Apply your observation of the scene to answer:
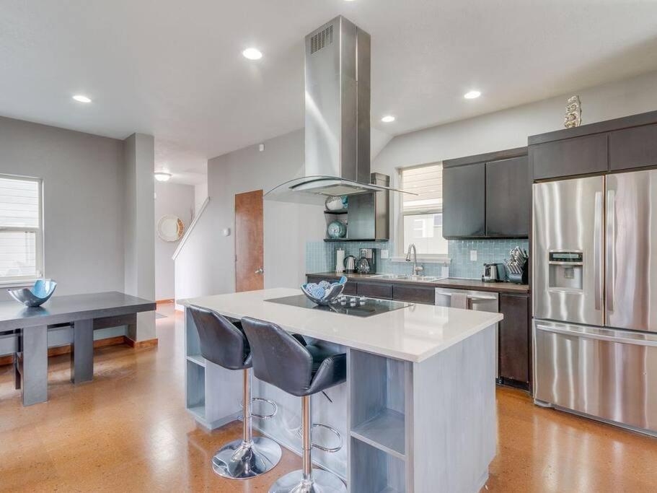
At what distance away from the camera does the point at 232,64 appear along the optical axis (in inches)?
114

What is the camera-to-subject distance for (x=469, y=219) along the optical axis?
152 inches

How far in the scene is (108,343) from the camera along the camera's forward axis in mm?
4832

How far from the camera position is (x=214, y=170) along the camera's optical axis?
6.08 meters

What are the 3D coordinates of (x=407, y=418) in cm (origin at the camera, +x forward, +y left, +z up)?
(144, -31, -68)

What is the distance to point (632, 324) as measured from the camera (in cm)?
255

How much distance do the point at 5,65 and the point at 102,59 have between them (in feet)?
2.68

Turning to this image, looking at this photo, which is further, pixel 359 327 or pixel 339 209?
pixel 339 209

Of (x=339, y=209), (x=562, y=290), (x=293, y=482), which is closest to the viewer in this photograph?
(x=293, y=482)

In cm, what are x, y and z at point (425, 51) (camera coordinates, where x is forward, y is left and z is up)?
(272, -73, 146)

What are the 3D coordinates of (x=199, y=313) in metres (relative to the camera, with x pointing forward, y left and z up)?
(2.10, 0.75, -0.39)

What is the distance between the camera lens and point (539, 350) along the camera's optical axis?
2.98m

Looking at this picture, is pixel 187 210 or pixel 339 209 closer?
pixel 339 209

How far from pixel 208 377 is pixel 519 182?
3.24 metres

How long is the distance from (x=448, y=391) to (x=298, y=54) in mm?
2525

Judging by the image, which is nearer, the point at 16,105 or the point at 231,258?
the point at 16,105

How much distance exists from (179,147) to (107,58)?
2.66m

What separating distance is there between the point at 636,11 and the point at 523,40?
2.03 feet

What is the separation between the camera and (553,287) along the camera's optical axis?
9.56 feet

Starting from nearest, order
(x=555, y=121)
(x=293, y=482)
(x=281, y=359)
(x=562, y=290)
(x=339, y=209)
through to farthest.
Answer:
(x=281, y=359)
(x=293, y=482)
(x=562, y=290)
(x=555, y=121)
(x=339, y=209)

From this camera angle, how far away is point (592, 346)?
2.70 meters

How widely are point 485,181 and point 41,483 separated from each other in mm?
4136

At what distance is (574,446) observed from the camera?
237 cm
